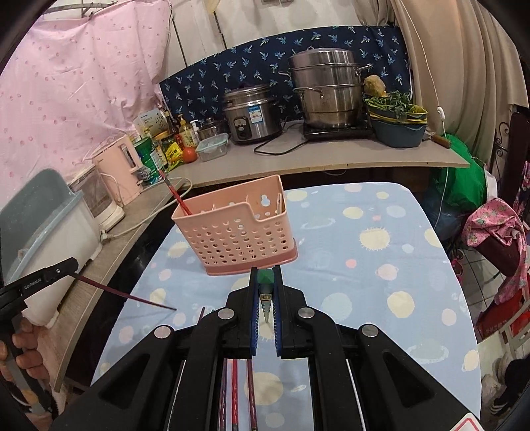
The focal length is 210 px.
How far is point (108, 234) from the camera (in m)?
0.483
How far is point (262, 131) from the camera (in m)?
0.849
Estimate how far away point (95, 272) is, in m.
0.387
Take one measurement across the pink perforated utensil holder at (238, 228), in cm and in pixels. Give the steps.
Physical span ~ 15.9 cm
Opposite edges: (223, 188), (244, 272)
Apparent span = sqrt((244 - 223)**2 + (272 - 188)**2) = 87 px
